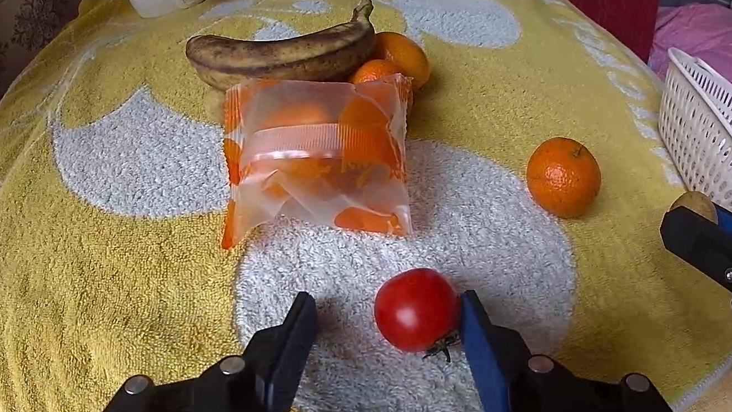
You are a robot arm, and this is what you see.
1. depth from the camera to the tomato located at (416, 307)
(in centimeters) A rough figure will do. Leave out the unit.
11
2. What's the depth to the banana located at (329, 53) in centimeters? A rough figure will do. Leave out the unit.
15
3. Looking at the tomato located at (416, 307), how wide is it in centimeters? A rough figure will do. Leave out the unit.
3
